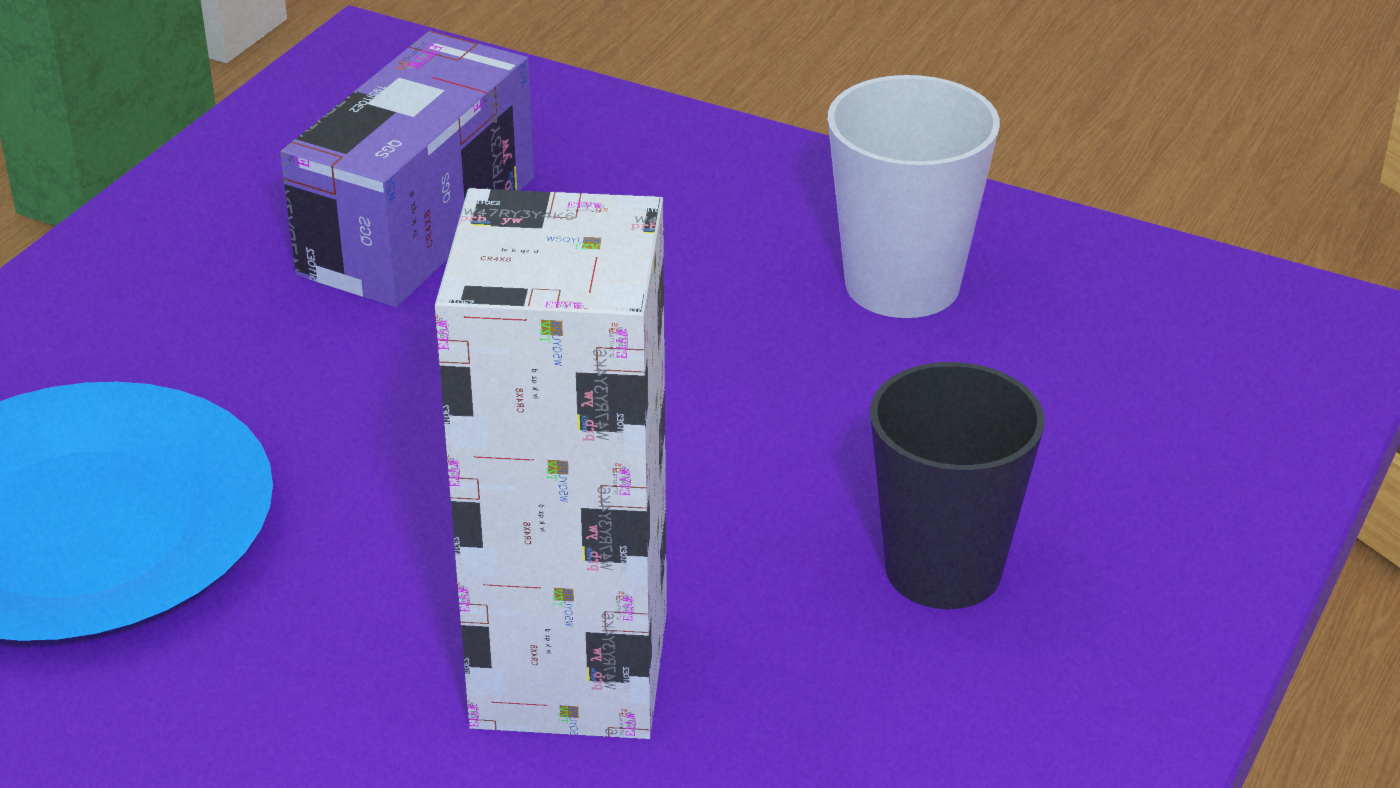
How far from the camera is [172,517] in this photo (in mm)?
1023

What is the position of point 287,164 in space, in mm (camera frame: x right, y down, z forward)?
(-197, -109, 1131)

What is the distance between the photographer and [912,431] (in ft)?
3.242

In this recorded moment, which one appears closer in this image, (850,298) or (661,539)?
(661,539)

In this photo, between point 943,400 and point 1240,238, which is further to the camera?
point 1240,238

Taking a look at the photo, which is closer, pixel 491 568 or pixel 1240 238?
pixel 491 568

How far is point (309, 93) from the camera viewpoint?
4.302 ft

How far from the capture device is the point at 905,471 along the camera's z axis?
93.7 centimetres

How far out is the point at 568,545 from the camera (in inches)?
34.07

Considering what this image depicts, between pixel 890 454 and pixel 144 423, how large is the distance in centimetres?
34.8

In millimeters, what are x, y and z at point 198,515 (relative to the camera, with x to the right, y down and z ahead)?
(-216, 52, 1020)

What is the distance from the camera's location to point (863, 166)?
1.090 meters

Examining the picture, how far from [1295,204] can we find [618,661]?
1697 millimetres

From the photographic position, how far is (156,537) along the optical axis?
3.321 feet

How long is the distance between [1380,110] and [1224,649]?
1757mm

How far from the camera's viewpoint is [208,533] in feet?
3.297

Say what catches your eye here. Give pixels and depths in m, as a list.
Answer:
- cup [950,504]: 0.939 m

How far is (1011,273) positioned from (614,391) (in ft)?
1.328
